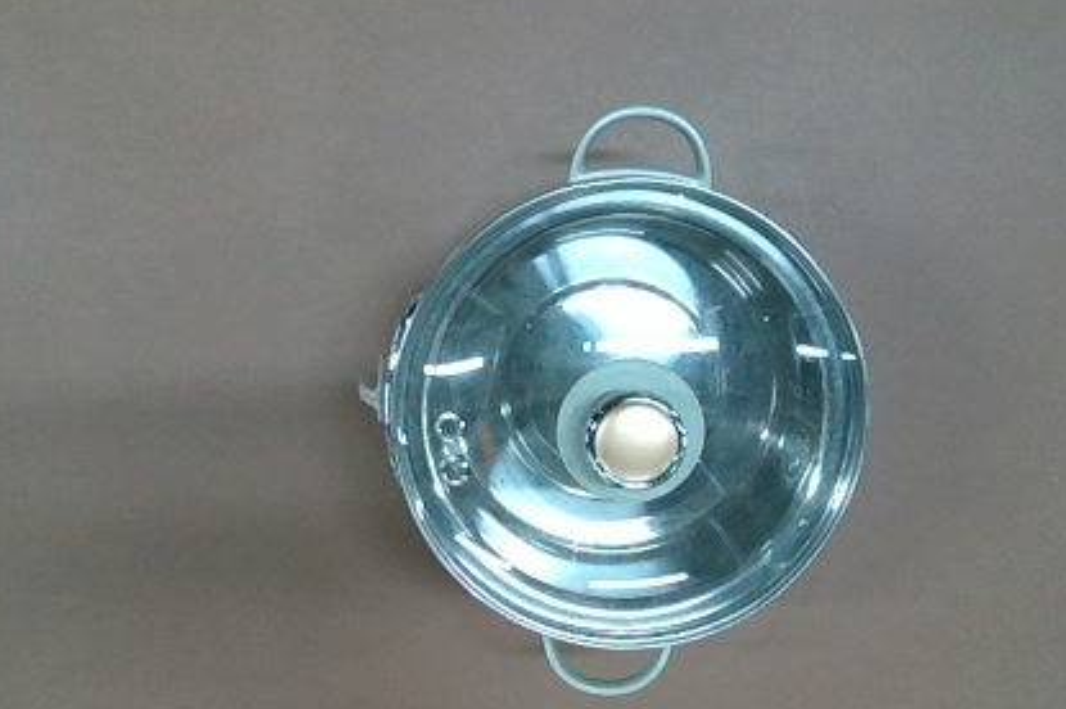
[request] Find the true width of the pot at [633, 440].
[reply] ~24.3 centimetres
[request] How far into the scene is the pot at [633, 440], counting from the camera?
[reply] ~45.2 centimetres
